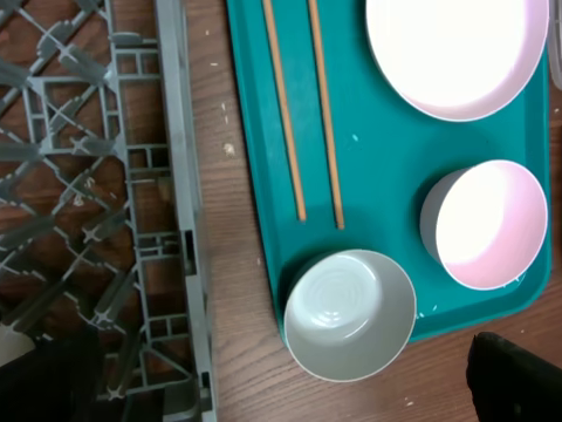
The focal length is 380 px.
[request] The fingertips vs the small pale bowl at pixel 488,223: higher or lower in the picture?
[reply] The fingertips are lower in the picture.
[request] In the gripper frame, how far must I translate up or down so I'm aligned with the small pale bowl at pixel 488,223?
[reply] It's 10.8 cm down in the gripper's frame.
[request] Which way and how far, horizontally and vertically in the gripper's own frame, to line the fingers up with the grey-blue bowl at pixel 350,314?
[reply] Go 6.1 cm right and 18.1 cm down.
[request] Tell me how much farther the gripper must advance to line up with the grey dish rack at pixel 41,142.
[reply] Approx. 20.1 cm.
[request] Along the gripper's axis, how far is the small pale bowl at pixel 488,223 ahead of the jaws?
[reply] Around 27.1 cm to go.
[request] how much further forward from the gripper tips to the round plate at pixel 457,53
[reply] About 31.3 cm, forward only.
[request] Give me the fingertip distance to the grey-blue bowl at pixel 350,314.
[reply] Close to 29.0 cm.
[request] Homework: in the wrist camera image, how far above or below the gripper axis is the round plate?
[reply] I'd say 5.0 cm up.
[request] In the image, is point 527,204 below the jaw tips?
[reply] No.
